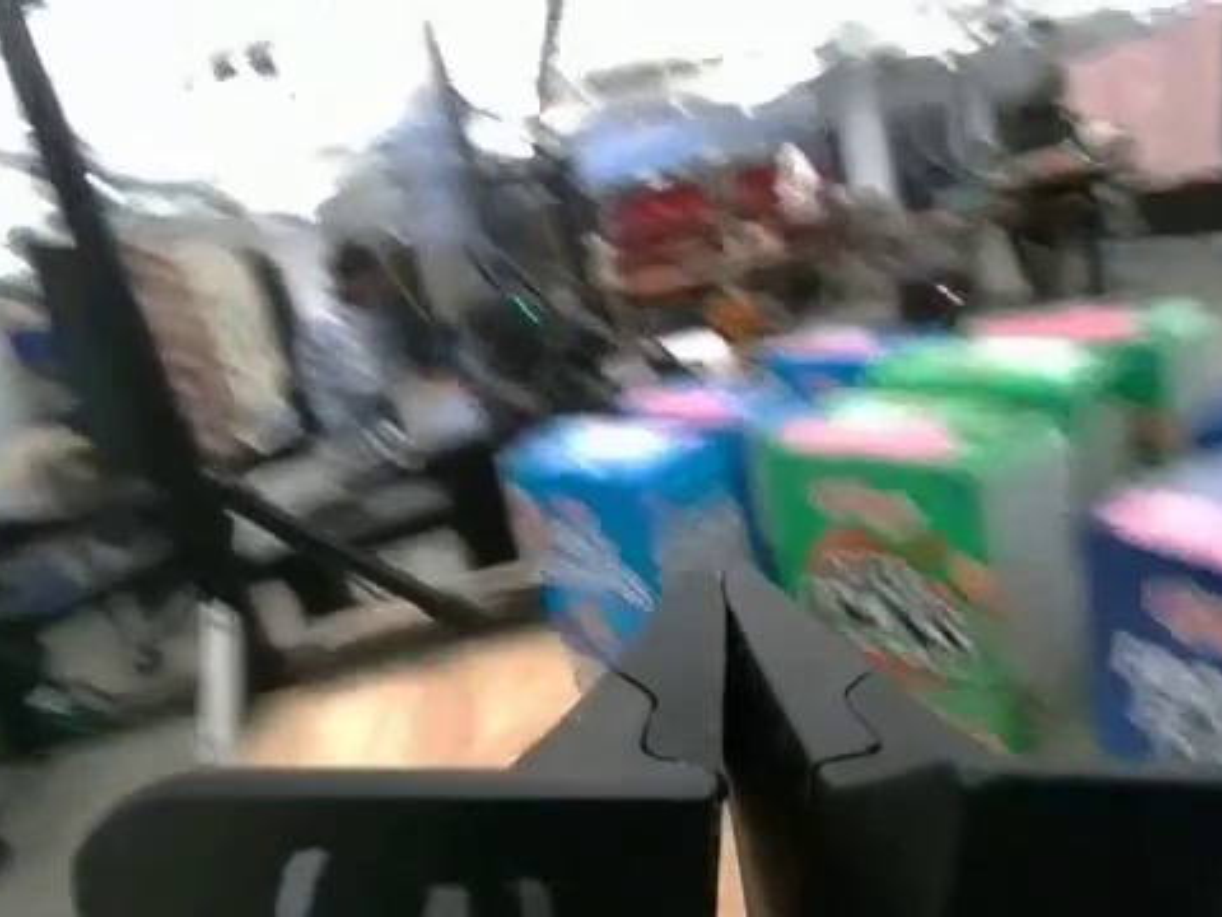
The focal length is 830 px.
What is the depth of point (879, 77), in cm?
456.2
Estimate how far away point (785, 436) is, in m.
0.26
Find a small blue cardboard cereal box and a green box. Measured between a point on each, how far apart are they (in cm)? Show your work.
Small blue cardboard cereal box: pixel (625, 500), depth ~ 26.9 cm
Green box: pixel (1032, 373), depth ~ 24.6 cm
Gap in the image plane ~ 12.9 cm
Depth gap = 26.9 - 24.6 = 2.3 cm
Straight-line distance = sqrt(gap in the image plane**2 + depth gap**2) = sqrt(12.9**2 + 2.3**2) = 13.1 cm
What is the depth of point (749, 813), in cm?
8.1
